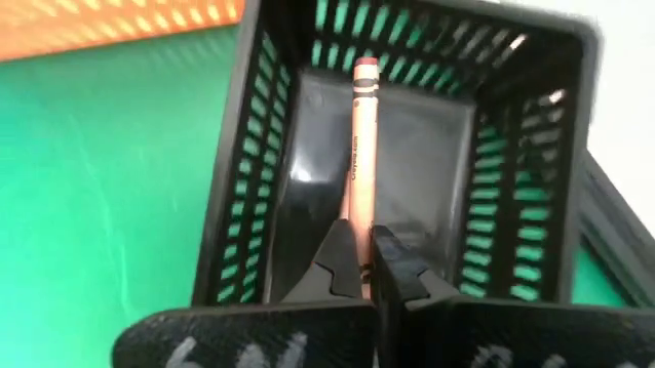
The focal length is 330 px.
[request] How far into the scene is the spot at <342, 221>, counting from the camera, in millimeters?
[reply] 107 millimeters
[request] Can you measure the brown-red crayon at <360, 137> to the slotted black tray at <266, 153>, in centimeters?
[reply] 4.2 centimeters
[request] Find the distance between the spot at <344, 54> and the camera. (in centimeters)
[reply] 13.6 centimeters
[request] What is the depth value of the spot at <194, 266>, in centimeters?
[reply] 14.8 centimeters
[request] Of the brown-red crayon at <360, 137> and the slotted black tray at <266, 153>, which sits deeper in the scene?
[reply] the slotted black tray
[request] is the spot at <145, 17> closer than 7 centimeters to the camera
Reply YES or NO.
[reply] NO
